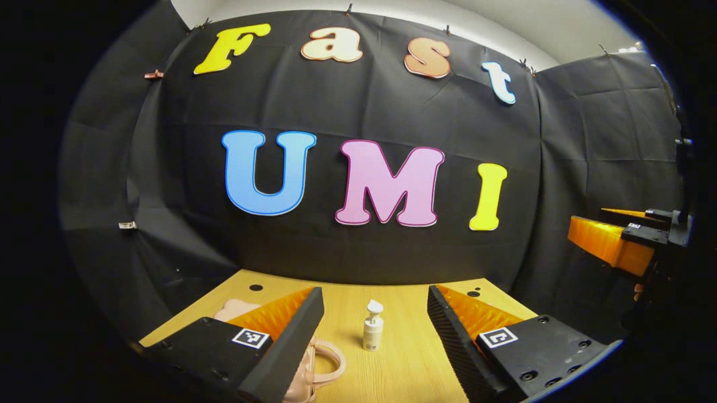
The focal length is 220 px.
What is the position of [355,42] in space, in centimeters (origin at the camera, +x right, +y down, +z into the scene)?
(-3.4, -67.7, 60.8)

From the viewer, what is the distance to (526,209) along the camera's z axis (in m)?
0.78

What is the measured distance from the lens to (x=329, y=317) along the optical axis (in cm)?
60.6

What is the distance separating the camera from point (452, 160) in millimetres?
714

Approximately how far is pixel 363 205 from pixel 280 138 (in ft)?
1.22

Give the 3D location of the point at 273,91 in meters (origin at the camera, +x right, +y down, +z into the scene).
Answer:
(-0.304, -0.418, 0.612)

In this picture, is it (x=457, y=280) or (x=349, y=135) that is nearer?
(x=349, y=135)

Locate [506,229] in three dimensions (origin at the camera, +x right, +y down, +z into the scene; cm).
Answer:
(64.2, 14.9, 78.5)

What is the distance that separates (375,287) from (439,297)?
76.8 centimetres

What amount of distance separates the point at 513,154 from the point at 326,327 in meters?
1.02

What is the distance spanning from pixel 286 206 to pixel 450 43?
102.8 centimetres

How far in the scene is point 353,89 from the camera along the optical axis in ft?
2.11

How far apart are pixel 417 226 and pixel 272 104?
696 millimetres

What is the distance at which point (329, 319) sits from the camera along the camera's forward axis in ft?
1.94

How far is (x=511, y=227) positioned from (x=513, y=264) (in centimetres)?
24.2

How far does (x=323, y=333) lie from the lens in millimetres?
514

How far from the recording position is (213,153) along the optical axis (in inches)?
24.89

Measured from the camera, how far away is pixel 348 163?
0.69 m

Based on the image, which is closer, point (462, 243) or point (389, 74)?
point (389, 74)

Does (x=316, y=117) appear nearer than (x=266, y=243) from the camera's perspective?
Yes

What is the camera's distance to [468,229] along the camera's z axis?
2.521ft
